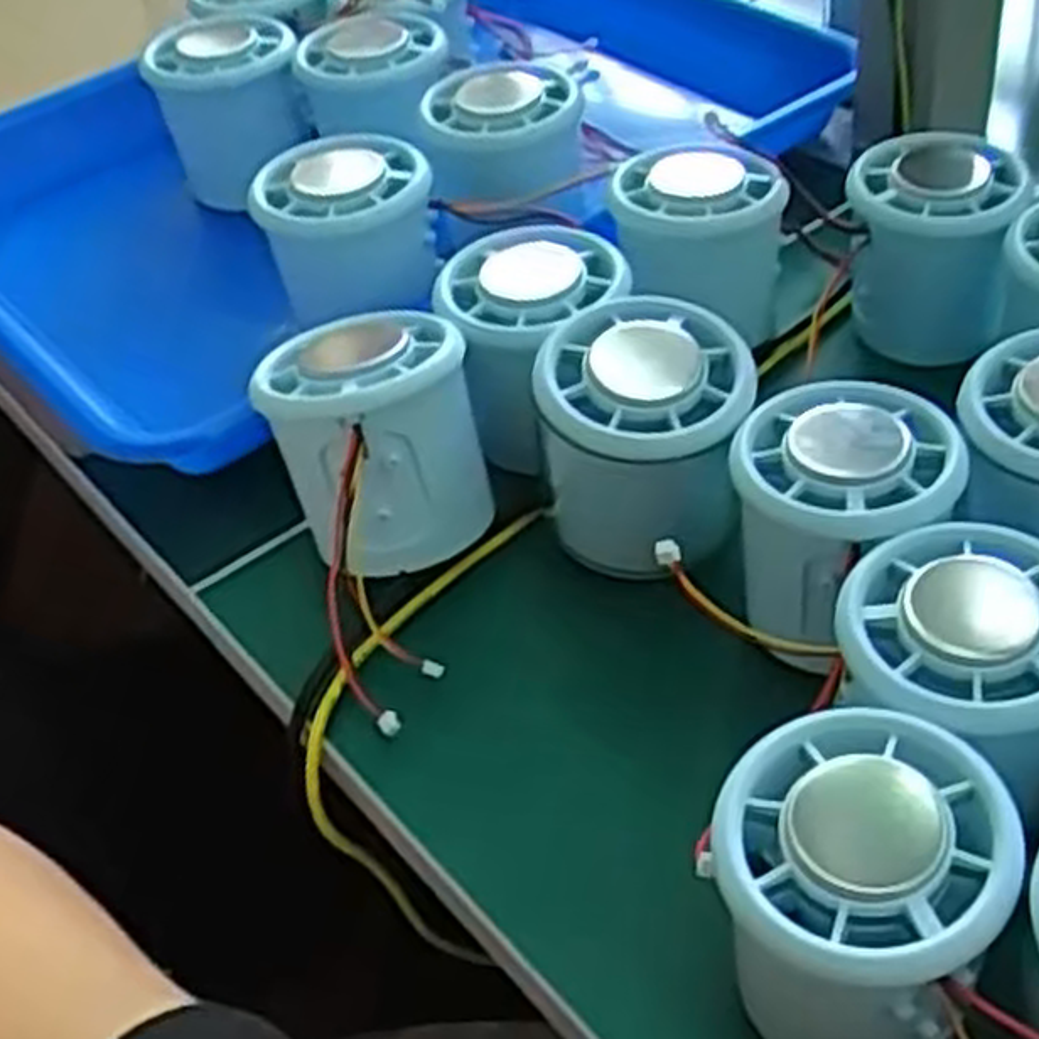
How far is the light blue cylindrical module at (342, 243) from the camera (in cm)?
42.3
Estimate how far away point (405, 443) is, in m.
0.33
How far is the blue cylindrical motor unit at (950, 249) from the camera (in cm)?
41.9
